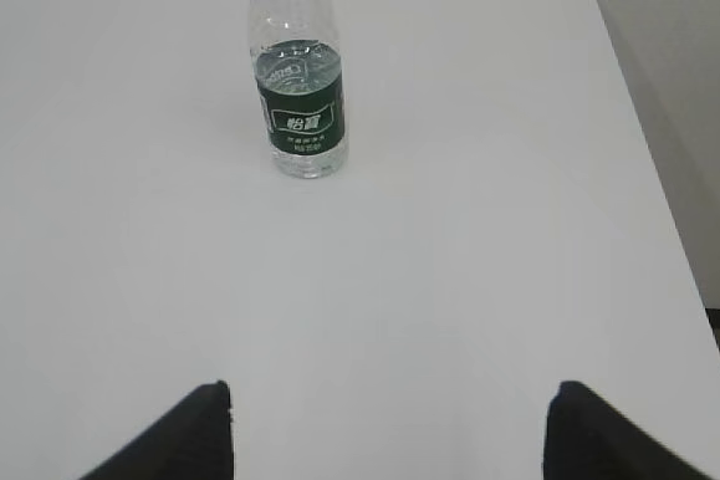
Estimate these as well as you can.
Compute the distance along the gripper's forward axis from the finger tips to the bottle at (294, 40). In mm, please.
about 309 mm

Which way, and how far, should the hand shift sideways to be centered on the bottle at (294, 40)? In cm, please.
left by 5.1 cm

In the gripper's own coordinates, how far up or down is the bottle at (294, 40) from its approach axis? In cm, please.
up by 4.9 cm

